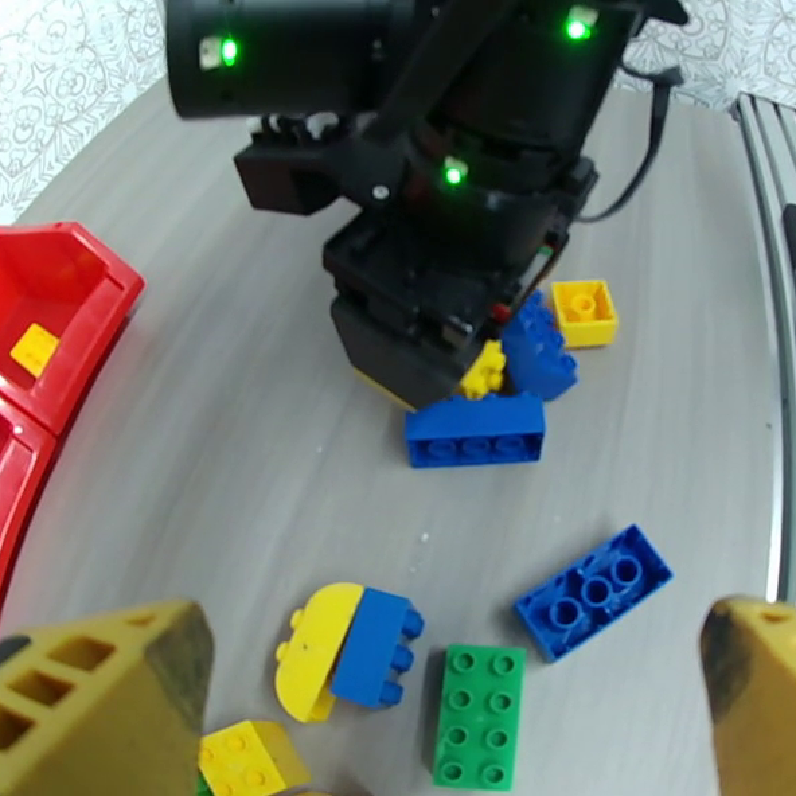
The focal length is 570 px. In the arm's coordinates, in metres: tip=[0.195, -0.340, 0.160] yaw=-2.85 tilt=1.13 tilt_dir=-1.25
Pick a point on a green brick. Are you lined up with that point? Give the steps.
Green brick: at (483, 675)
Going straight down, the gripper lands at: (469, 694)
Offset right in the image: about 0.005 m
Offset up in the image: about 0.008 m
Image right, in the arm's axes = (cos(yaw), sin(yaw)) = (cos(-2.85), sin(-2.85)) = (-0.958, -0.287)
Image up, in the arm's axes = (-sin(yaw), cos(yaw)) = (0.287, -0.958)
Move = offset right * image right + offset up * image up = 0.005 * (-0.958, -0.287) + 0.008 * (0.287, -0.958) = (-0.002, -0.009) m
Goal = tip + move = (0.195, -0.340) + (-0.002, -0.009) = (0.193, -0.349) m
Distance to move = sqrt((-0.002)^2 + (-0.009)^2) = 0.009 m
Lined up (within 0.02 m)? 0.009 < 0.02, so yes
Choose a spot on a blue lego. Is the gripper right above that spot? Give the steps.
Blue lego: at (577, 604)
Going straight down, the gripper lands at: (469, 694)
Offset right in the image: about 0.045 m
Offset up in the image: about 0.036 m
Image right, in the arm's axes = (cos(yaw), sin(yaw)) = (cos(-2.85), sin(-2.85)) = (-0.958, -0.287)
Image up, in the arm's axes = (-sin(yaw), cos(yaw)) = (0.287, -0.958)
Move = offset right * image right + offset up * image up = 0.045 * (-0.958, -0.287) + 0.036 * (0.287, -0.958) = (-0.033, -0.047) m
Goal = tip + move = (0.195, -0.340) + (-0.033, -0.047) = (0.162, -0.387) m
Distance to move = sqrt((-0.033)^2 + (-0.047)^2) = 0.057 m
Lined up (within 0.02 m)? 0.057 >= 0.02, so no
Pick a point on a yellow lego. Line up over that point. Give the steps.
Yellow lego: at (308, 655)
Going straight down, the gripper lands at: (469, 694)
Offset right in the image: about -0.063 m
Offset up in the image: about 0.013 m
Image right, in the arm's axes = (cos(yaw), sin(yaw)) = (cos(-2.85), sin(-2.85)) = (-0.958, -0.287)
Image up, in the arm's axes = (-sin(yaw), cos(yaw)) = (0.287, -0.958)
Move = offset right * image right + offset up * image up = -0.063 * (-0.958, -0.287) + 0.013 * (0.287, -0.958) = (0.064, 0.006) m
Goal = tip + move = (0.195, -0.340) + (0.064, 0.006) = (0.259, -0.334) m
Distance to move = sqrt(0.064^2 + 0.006^2) = 0.064 m
Lined up to begin with (within 0.02 m)? 0.064 >= 0.02, so no
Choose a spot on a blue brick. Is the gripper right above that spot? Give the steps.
Blue brick: at (498, 428)
Going straight down, the gripper lands at: (469, 694)
Offset right in the image: about 0.015 m
Offset up in the image: about 0.113 m
Image right, in the arm's axes = (cos(yaw), sin(yaw)) = (cos(-2.85), sin(-2.85)) = (-0.958, -0.287)
Image up, in the arm's axes = (-sin(yaw), cos(yaw)) = (0.287, -0.958)
Move = offset right * image right + offset up * image up = 0.015 * (-0.958, -0.287) + 0.113 * (0.287, -0.958) = (0.018, -0.113) m
Goal = tip + move = (0.195, -0.340) + (0.018, -0.113) = (0.213, -0.453) m
Distance to move = sqrt(0.018^2 + (-0.113)^2) = 0.114 m
Lined up (within 0.02 m)? 0.114 >= 0.02, so no
